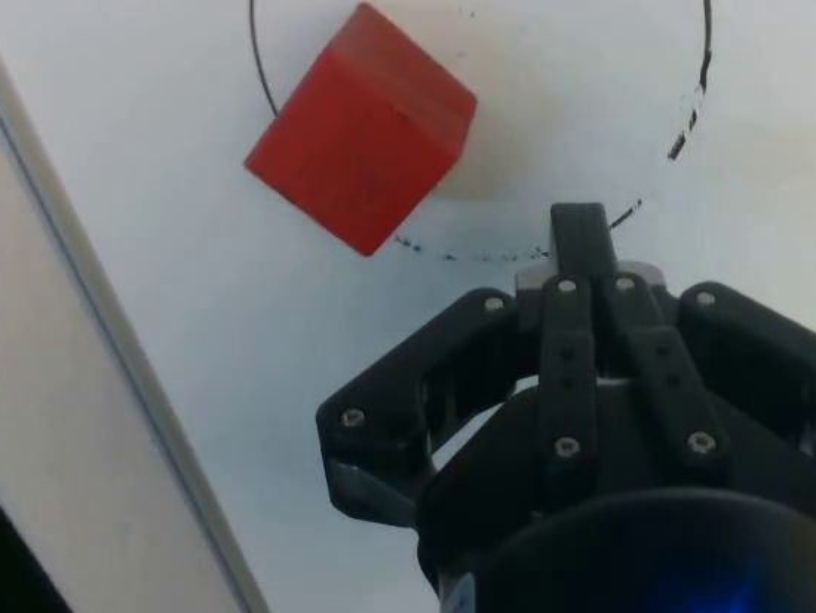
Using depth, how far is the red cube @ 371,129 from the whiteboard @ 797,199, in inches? Going straight from the red cube @ 371,129 to the whiteboard @ 797,199 covers 6.0 in.
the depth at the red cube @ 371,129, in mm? Relative to the camera, the red cube @ 371,129 sits at a depth of 250 mm.
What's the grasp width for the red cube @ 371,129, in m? To fit around the red cube @ 371,129, the fingers should spread 0.045 m.
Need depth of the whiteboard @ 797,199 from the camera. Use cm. Looking through the camera, the whiteboard @ 797,199 is about 31.2 cm away.
